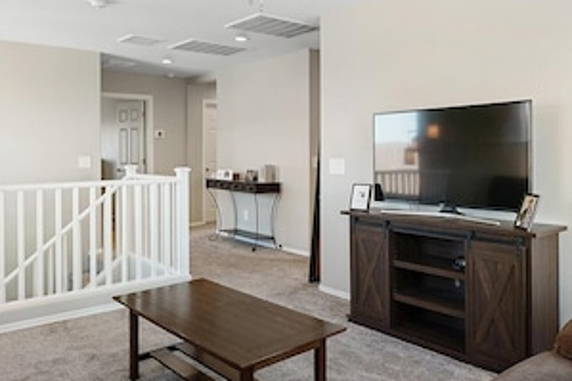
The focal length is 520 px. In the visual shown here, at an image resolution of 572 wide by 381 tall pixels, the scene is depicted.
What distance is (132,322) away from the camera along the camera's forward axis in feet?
9.34

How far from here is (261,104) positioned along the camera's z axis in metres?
6.77

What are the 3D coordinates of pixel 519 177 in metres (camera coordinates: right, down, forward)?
(1.36, -0.09, 3.08)

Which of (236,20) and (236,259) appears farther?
(236,259)

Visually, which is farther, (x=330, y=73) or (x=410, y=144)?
(x=330, y=73)

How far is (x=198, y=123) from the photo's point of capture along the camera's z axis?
8.56 metres

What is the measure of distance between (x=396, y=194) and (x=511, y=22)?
1.37 meters

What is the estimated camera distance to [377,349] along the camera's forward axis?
134 inches

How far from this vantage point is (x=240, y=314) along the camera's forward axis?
2633 mm

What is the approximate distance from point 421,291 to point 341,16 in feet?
7.72

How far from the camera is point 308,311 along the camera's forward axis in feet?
13.7

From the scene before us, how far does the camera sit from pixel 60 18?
4557 millimetres

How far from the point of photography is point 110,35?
17.3 feet

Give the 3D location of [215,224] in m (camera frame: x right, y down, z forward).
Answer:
(-1.20, 0.55, 8.62)

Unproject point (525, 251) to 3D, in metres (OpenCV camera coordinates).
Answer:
(1.31, 0.33, 2.92)

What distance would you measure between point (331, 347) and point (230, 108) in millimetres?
4586

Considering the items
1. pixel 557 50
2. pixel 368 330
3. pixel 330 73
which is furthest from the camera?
pixel 330 73

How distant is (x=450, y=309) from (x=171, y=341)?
5.87ft

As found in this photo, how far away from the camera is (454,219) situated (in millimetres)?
3354

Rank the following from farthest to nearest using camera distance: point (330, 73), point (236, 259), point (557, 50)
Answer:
point (236, 259) > point (330, 73) > point (557, 50)

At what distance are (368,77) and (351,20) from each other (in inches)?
21.0

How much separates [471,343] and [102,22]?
4.09 m
